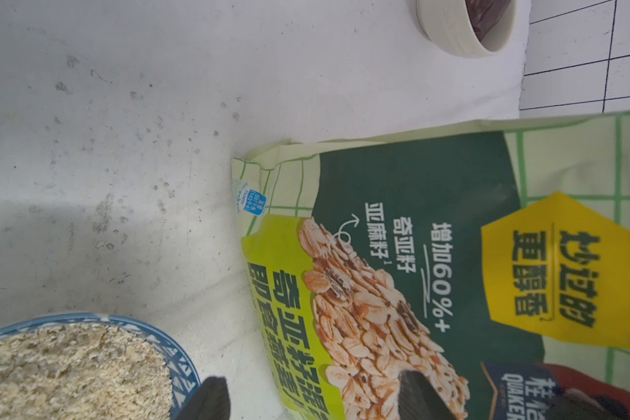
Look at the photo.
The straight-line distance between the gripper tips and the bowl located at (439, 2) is 305 millimeters.
